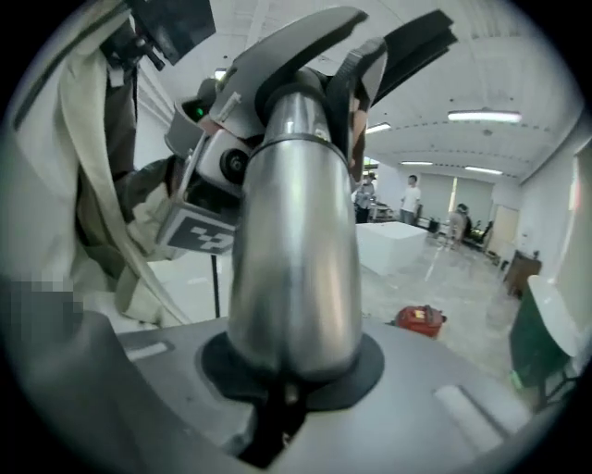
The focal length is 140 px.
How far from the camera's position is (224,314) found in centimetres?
106.0

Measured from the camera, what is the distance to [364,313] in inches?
45.39
